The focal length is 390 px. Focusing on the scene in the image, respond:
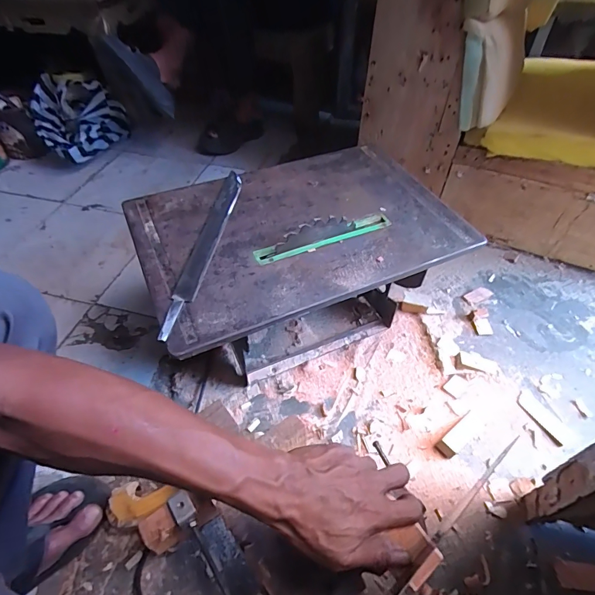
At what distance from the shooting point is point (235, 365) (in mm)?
735

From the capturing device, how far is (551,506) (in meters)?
0.501

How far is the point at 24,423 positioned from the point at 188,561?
1.199 feet

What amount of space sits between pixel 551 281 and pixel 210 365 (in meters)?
0.771

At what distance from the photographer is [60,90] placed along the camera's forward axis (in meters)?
1.091

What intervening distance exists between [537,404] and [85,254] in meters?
0.989

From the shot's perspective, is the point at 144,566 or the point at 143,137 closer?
the point at 144,566

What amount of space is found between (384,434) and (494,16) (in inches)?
30.30

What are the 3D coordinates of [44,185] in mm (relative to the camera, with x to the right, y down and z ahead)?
(-704, -312, 1074)

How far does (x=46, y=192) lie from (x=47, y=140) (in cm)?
14.8

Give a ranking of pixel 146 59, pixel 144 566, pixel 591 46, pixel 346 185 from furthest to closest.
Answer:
pixel 591 46 → pixel 146 59 → pixel 346 185 → pixel 144 566

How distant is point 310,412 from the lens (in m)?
0.666

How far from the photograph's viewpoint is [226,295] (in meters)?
0.524

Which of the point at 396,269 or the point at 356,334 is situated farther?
the point at 356,334

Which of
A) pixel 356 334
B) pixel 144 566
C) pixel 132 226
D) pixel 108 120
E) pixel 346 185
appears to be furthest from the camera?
pixel 108 120

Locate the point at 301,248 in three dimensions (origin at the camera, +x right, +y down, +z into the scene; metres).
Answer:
(0.006, -0.074, 0.586)

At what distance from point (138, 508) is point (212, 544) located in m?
0.115

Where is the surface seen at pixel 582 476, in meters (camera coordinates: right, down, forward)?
(0.341, 0.215, 0.463)

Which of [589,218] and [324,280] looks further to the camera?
[589,218]

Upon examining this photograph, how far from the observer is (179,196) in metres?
0.650

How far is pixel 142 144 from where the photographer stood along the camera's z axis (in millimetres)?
1217

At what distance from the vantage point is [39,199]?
3.389ft

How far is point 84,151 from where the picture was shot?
3.579 ft
